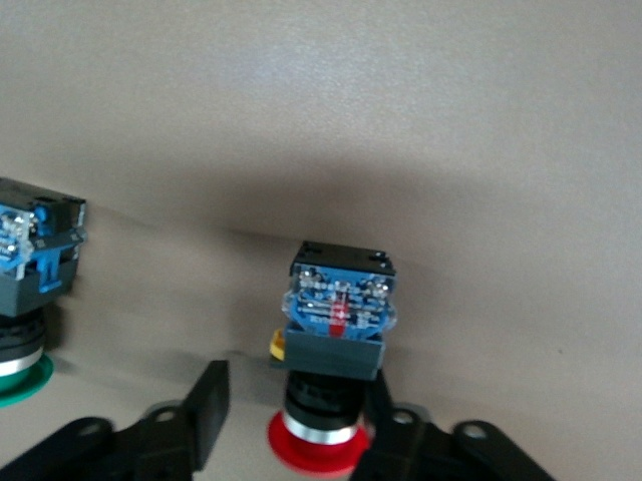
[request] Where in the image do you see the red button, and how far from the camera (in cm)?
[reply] (332, 342), 13 cm
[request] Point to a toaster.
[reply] No toaster in view, so I can't say.
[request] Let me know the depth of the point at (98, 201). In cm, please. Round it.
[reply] Somewhere near 15 cm.
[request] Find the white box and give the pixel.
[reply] There isn't a white box in this view.
